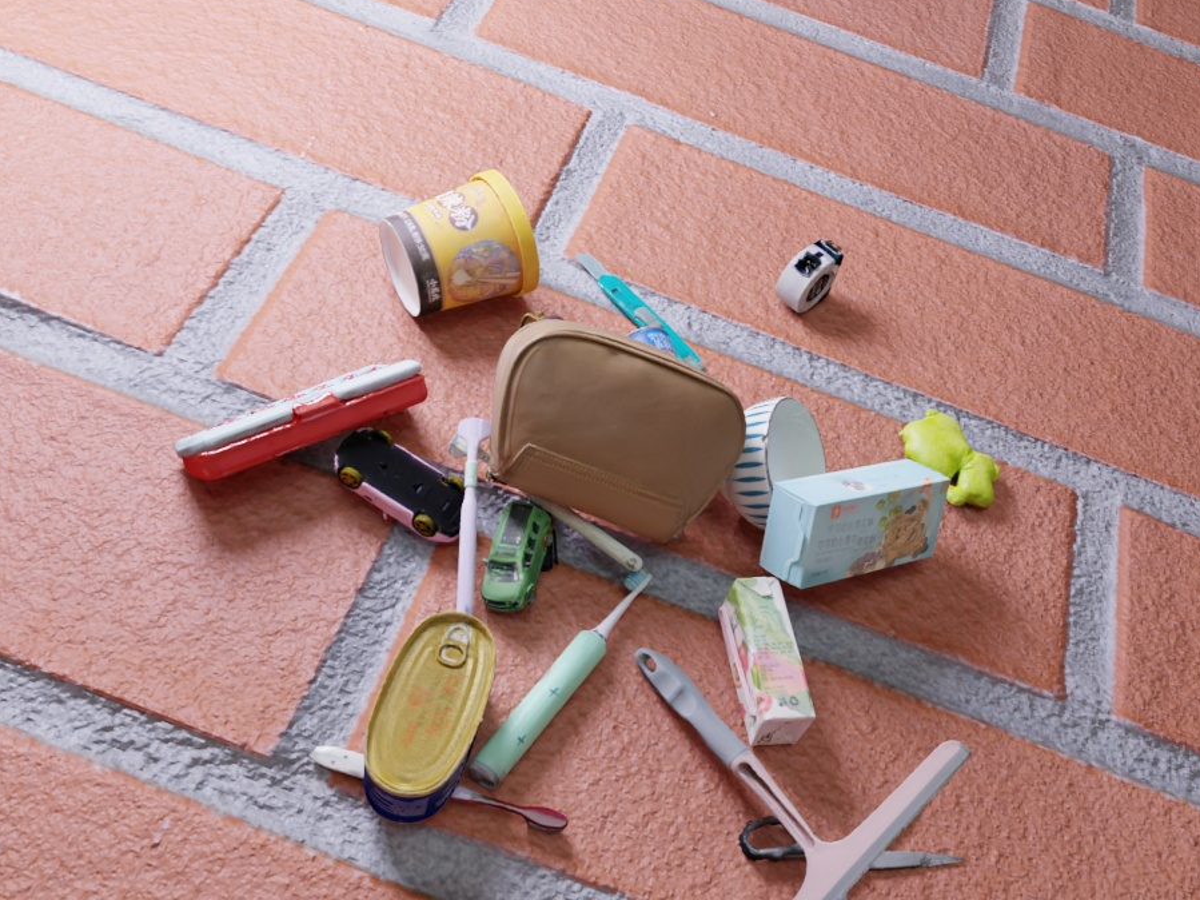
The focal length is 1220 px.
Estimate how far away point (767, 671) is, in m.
0.94
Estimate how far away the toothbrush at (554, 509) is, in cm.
100.4
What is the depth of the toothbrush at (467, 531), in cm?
96.9
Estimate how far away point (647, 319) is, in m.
1.18
